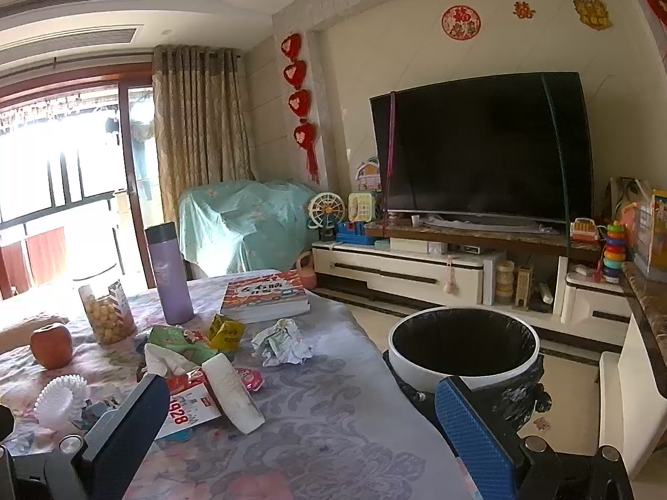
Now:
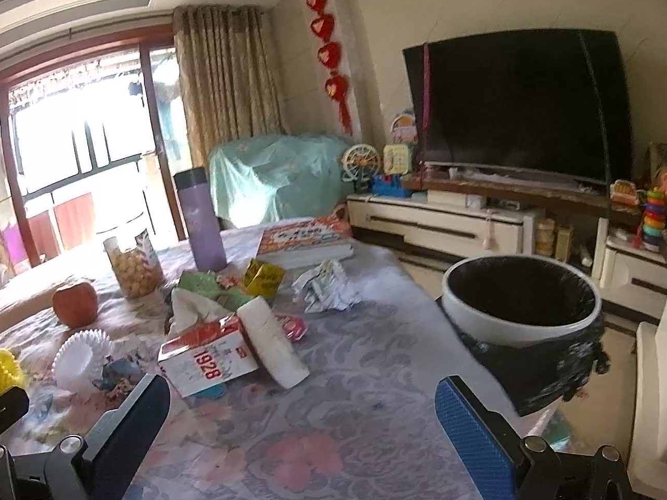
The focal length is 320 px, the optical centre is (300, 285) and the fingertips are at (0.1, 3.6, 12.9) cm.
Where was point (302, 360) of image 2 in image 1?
[259, 409]
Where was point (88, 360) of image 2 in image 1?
[68, 402]
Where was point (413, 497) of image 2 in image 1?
out of view
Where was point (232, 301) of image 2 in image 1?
[197, 355]
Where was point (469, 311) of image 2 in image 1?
[409, 364]
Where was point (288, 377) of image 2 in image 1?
[246, 424]
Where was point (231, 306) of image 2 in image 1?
[197, 360]
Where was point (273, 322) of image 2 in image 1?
[233, 376]
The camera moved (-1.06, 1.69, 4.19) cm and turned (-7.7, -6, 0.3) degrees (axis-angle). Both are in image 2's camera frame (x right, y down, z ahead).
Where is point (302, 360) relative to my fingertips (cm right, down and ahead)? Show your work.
In image 1: (259, 409)
Lens distortion: small
Without the rotation = (259, 409) rotated by (7.7, 6, -0.3) degrees = (294, 361)
Shift in x = 294 - 302 = -8 px, too small to triangulate
Estimated depth ≈ 29.9 cm
Right of the camera = (x - centre x) * depth / focal length = (302 - 300) * 29.9 / 320 = 0.2 cm
Down from the camera = (y - centre y) * depth / focal length = (360 - 285) * 29.9 / 320 = 7.0 cm
From the fingertips = (right, down, depth) - fingertips = (0.2, 7.0, 29.9) - (0.1, 3.6, 12.9) = (0.1, 3.4, 17.0) cm
If I closed now, would that point be between the fingertips? no
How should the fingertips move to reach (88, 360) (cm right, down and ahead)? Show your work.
In image 1: (68, 402)
Lens distortion: too large to triangulate
Estimated depth ≈ 27.4 cm
Right of the camera ≈ -22.2 cm
Down from the camera ≈ 7.9 cm
From the fingertips = (right, down, depth) - fingertips = (-22.2, 7.9, 27.4) - (0.1, 3.6, 12.9) = (-22.3, 4.3, 14.5) cm
If I closed now, would that point be between the fingertips? no
